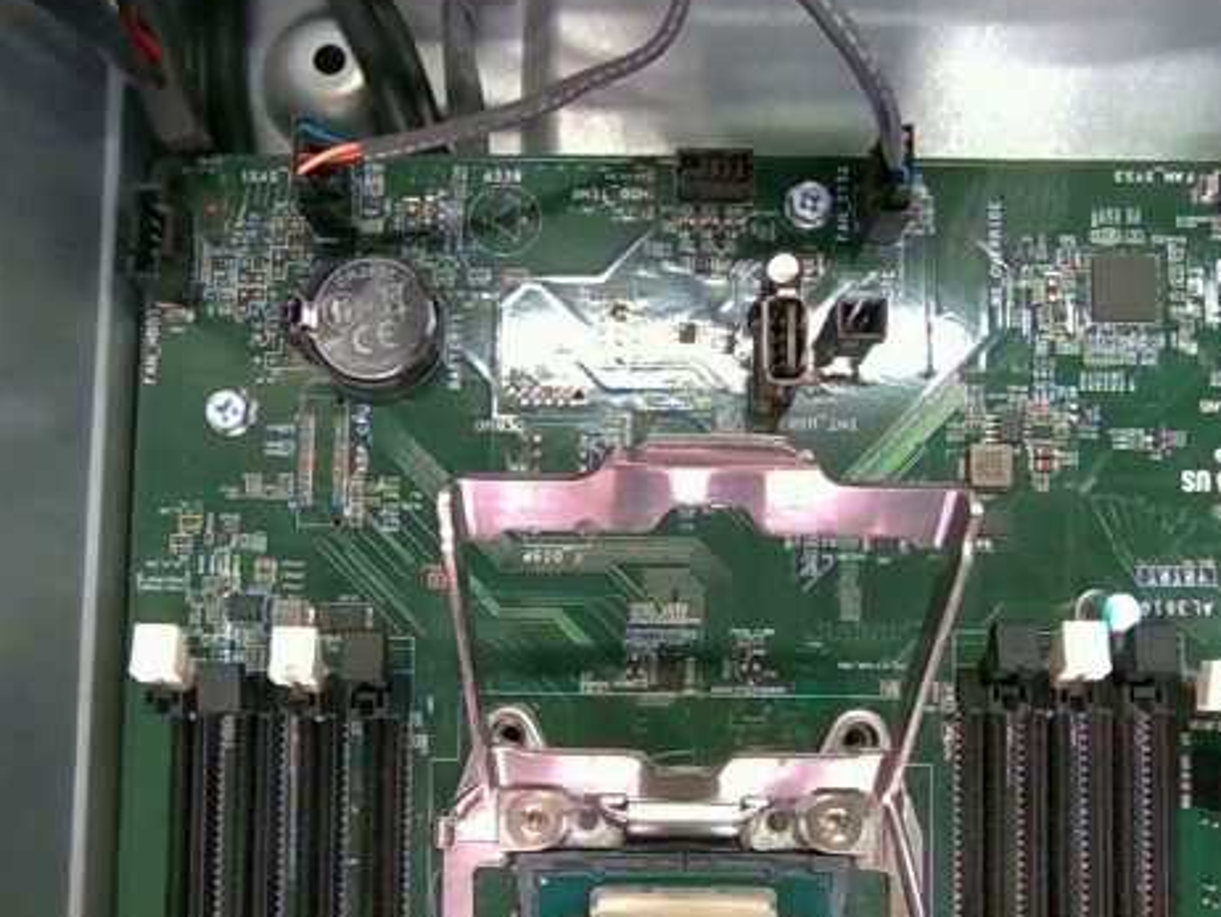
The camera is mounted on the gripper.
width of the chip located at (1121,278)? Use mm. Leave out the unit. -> 11
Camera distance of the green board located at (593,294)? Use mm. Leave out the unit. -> 172
